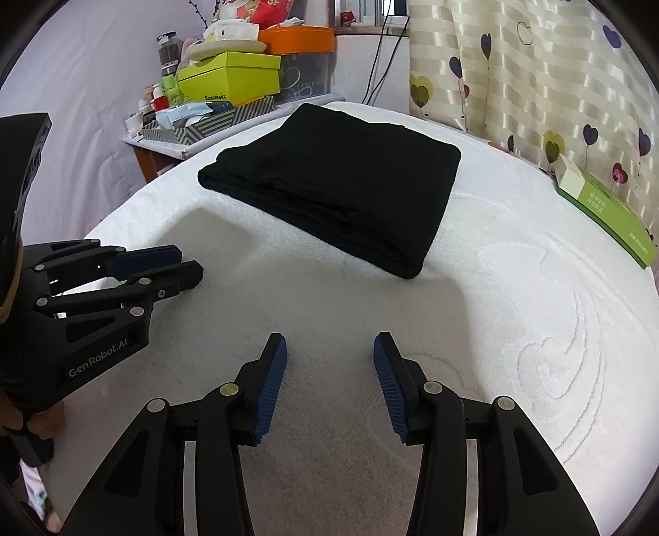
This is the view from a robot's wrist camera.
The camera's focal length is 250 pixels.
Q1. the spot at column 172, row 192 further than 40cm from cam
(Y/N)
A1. N

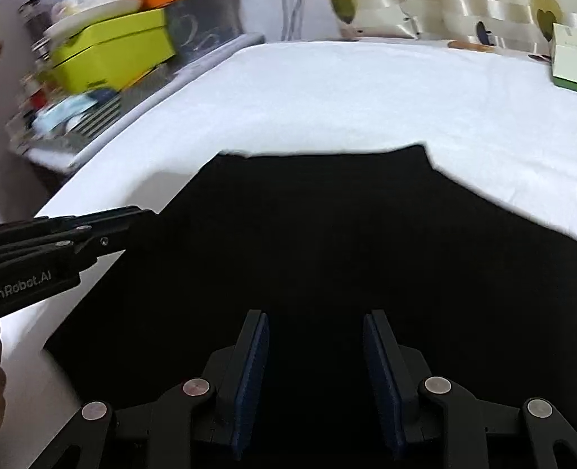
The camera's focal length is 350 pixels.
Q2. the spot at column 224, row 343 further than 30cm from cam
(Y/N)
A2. N

